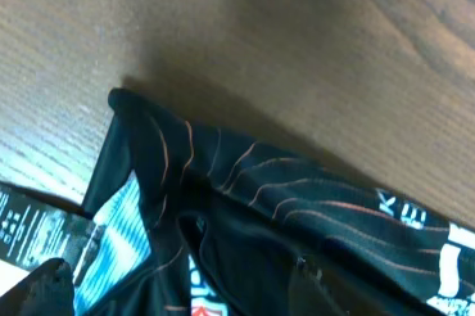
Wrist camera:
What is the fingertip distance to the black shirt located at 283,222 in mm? Approx. 106 millimetres.
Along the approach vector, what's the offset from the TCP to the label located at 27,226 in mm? Approx. 75 millimetres.
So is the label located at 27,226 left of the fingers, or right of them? Left.
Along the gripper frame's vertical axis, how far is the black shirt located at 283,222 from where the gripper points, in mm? Down: 48 millimetres.
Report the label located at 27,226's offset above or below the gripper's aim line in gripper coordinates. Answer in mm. Down: 46 millimetres.
